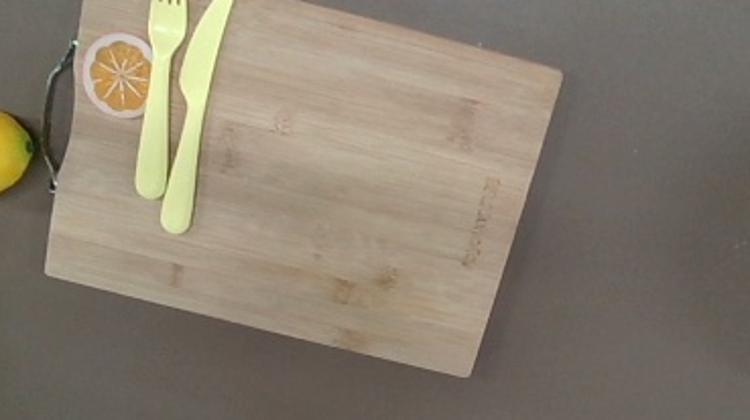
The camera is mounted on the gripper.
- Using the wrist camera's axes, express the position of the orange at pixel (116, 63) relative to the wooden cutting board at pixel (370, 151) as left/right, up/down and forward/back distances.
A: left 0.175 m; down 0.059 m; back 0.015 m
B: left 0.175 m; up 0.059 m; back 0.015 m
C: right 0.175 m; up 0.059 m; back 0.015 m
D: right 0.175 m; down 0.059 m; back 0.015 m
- B: left 0.175 m; up 0.059 m; back 0.015 m
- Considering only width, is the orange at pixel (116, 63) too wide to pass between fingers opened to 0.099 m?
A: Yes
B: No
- B: No
